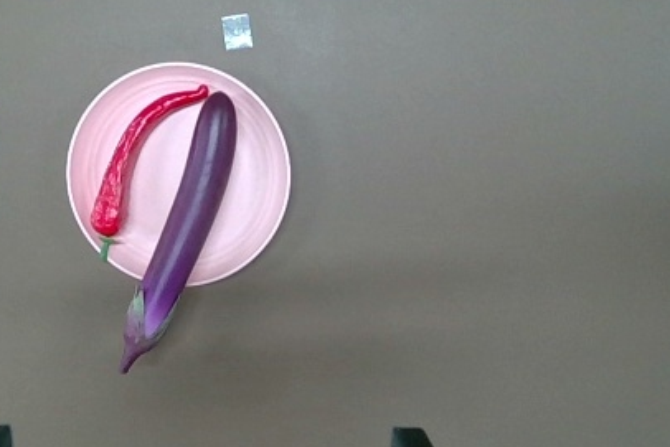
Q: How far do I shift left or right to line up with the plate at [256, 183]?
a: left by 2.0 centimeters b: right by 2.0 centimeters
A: b
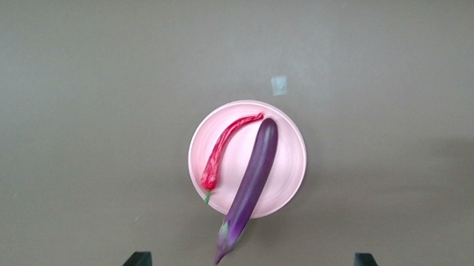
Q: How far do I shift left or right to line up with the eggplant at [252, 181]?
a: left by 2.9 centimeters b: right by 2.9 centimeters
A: a
